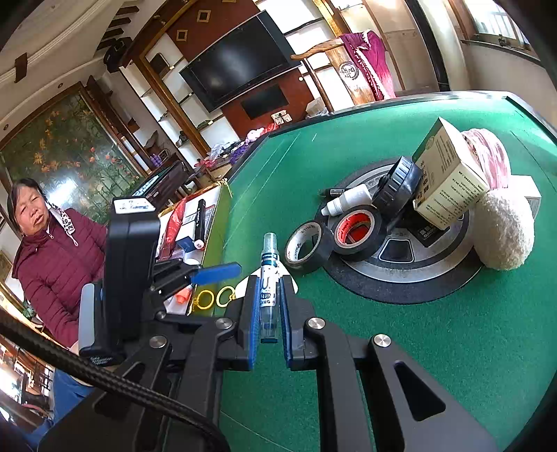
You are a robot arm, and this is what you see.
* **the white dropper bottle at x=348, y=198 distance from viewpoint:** 235 mm
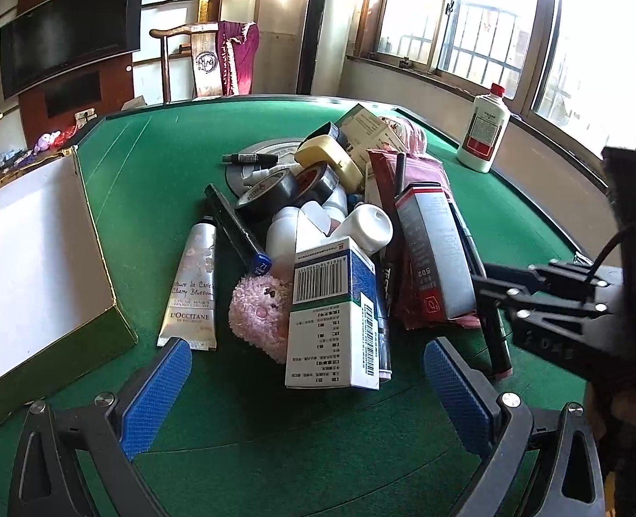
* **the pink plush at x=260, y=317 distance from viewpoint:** 149 mm
